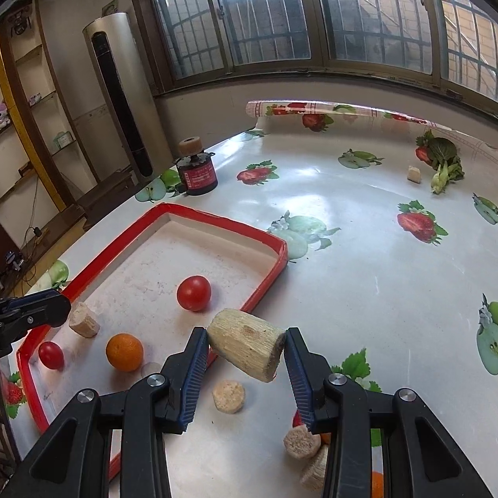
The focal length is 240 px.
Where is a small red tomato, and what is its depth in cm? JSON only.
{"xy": [195, 291], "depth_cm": 21.0}
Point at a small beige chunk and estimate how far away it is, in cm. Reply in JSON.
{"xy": [228, 394], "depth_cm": 15.6}
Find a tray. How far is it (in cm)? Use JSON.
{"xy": [129, 283], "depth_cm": 26.7}
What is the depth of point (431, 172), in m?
0.327
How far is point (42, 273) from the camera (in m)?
1.261
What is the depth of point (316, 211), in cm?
29.4
